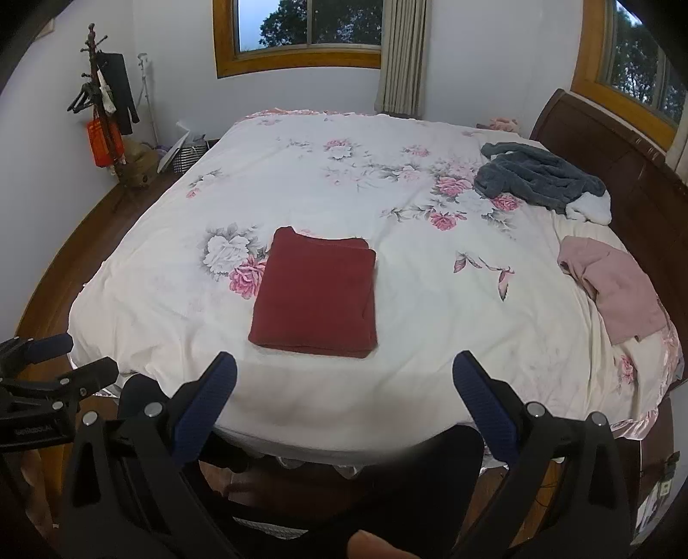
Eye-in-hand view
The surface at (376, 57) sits 147.4 centimetres from the camera.
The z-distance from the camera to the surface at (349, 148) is 111.4 centimetres.
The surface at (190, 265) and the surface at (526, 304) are 87.0 centimetres apart.
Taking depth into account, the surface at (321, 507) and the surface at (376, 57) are 263.3 centimetres apart.
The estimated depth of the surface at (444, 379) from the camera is 44.3 centimetres.
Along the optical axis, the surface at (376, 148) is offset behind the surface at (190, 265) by 50.5 centimetres.
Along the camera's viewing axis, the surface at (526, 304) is 55.1 centimetres out.
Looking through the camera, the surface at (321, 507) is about 63.0 centimetres away.
